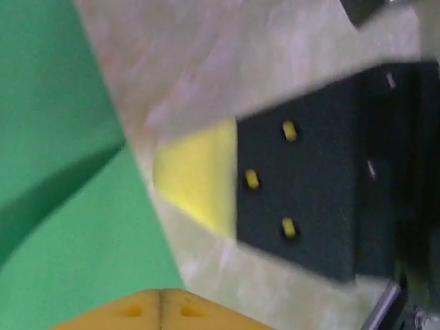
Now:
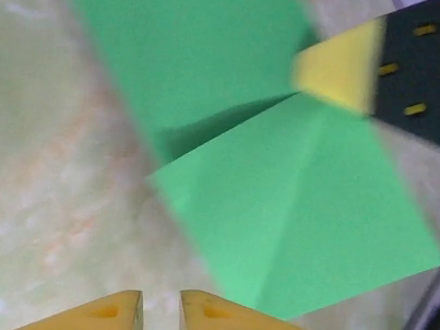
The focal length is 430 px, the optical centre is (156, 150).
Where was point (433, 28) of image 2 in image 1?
moved
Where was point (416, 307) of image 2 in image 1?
[384, 290]
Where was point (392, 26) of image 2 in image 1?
moved
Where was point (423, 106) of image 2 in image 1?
moved
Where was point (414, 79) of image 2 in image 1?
moved
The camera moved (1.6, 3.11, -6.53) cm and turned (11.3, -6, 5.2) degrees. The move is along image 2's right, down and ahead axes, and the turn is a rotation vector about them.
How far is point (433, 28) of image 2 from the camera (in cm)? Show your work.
Same point in image 1: it moved, so can't triangulate
Depth ≈ 14.5 cm
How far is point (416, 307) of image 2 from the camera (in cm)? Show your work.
Same point in image 1: (384, 290)
Lens distortion: small
With the camera's turn undone = (384, 290) rotated by (-11.3, 6, -5.2) degrees = (488, 378)
Disparity in x = 488 − 416 = 72 px
Pixels from centre = 488 − 156 = 332 px
Depth = (focal length × move right − pixels from centre × move ahead) ÷ disparity = (430 × 1.6 − 332 × (-6.53)) ÷ 72 = (688 − (-2167.96)) ÷ 72 = 2855.96 ÷ 72 = 39.7 cm
